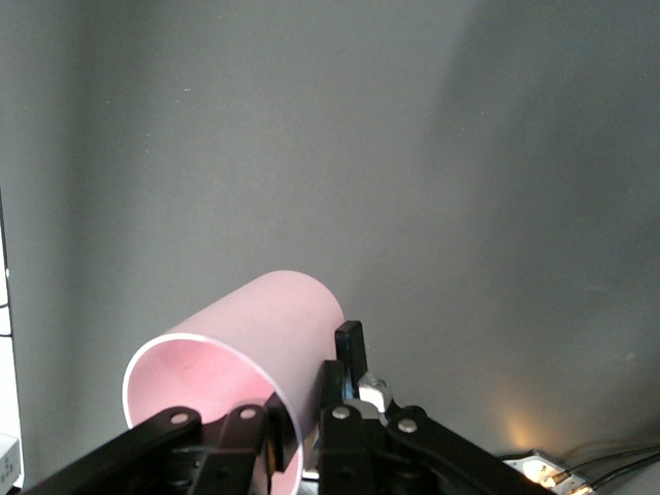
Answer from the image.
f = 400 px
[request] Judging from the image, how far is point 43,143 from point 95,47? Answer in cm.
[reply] 15.8 cm
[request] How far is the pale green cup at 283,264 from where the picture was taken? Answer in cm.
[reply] This image doesn't seem to have a pale green cup in it.
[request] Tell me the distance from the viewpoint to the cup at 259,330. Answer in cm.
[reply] 14.0 cm
